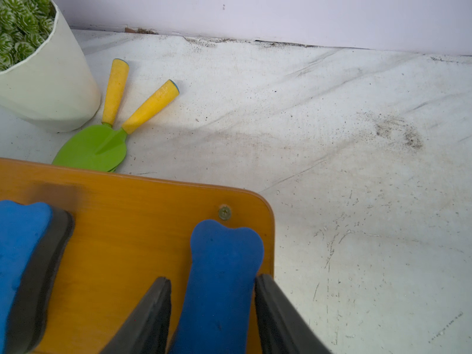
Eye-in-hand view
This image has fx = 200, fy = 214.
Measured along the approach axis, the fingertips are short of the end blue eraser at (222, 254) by 0.7 cm.
